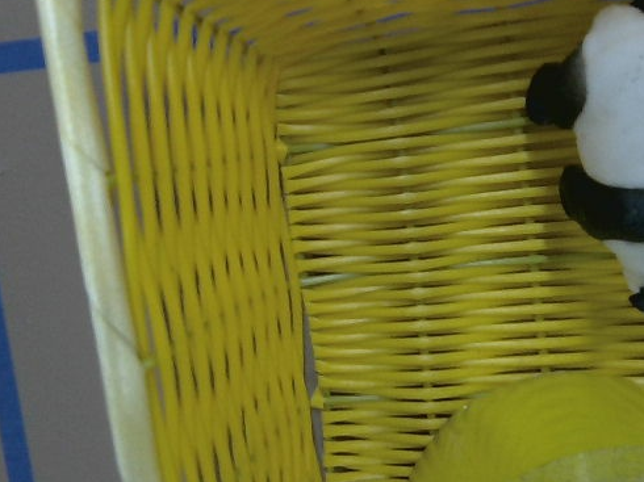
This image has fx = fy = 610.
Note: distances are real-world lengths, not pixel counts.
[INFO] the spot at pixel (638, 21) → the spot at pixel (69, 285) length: 19.2 cm
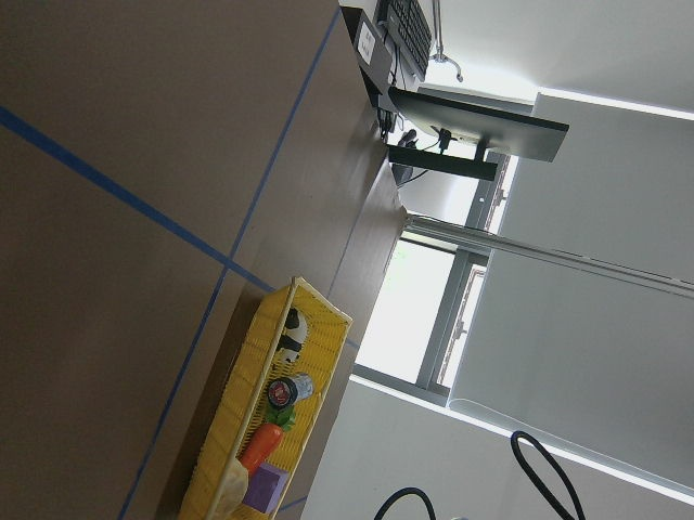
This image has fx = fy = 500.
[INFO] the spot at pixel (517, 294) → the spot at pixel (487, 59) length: 119.1 cm
